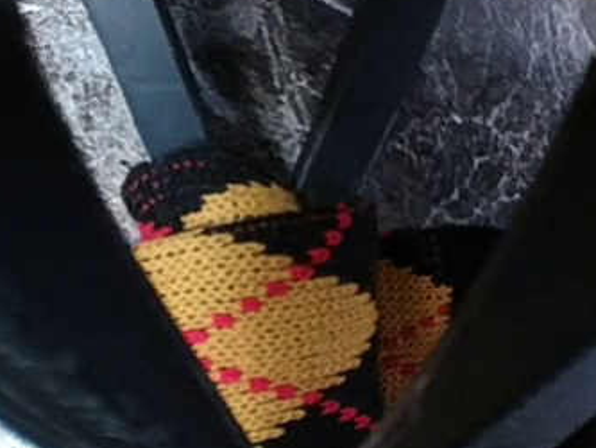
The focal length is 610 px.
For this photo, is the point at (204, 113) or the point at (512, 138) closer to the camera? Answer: point at (204, 113)
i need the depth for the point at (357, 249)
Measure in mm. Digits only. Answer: 81
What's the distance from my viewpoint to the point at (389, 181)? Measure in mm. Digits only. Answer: 107
